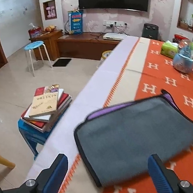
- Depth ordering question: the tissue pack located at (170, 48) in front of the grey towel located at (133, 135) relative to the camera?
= Nope.
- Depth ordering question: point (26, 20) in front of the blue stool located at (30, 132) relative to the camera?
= Nope.
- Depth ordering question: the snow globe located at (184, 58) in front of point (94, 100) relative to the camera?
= Nope.
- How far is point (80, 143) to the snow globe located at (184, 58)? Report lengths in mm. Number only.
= 538
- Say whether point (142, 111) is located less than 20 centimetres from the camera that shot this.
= Nope.
